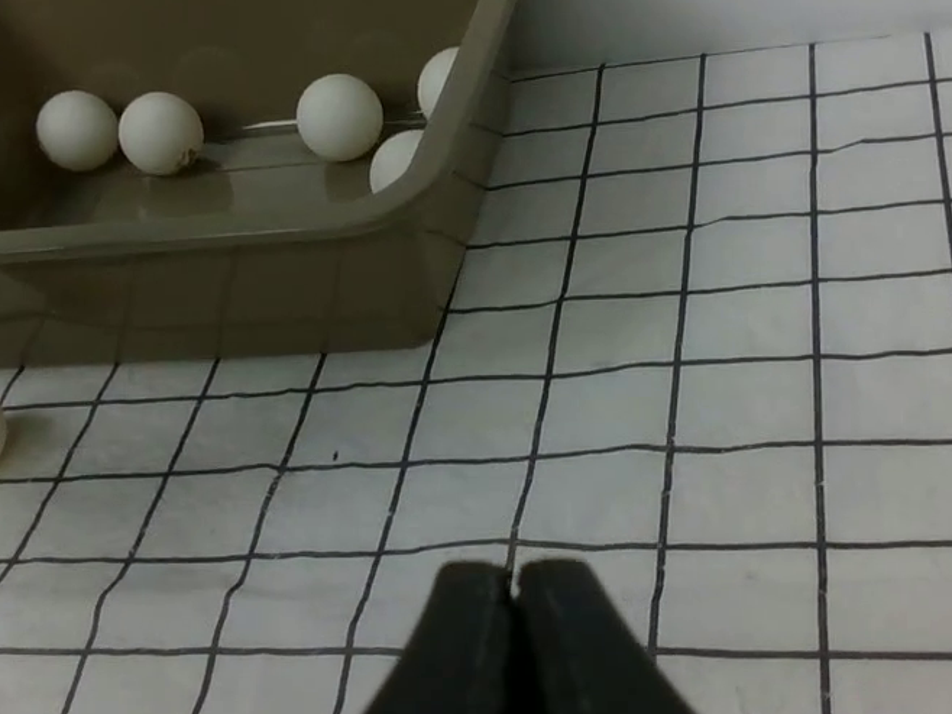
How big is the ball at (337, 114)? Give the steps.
Real span ~ 3.9 cm
Endpoints: (319, 78), (358, 156)
Span in pixels = sqrt((358 - 319)**2 + (156 - 78)**2) = 87 px
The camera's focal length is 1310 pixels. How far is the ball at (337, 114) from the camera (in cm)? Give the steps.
Distance = focal length * real span / span in pixels = 1310 * 3.9 / 87 = 58.7 cm
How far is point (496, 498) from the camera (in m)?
0.442
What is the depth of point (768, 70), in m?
0.591
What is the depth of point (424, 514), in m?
0.446
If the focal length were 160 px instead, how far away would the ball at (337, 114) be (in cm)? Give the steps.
Distance = focal length * real span / span in pixels = 160 * 3.9 / 87 = 7.2 cm
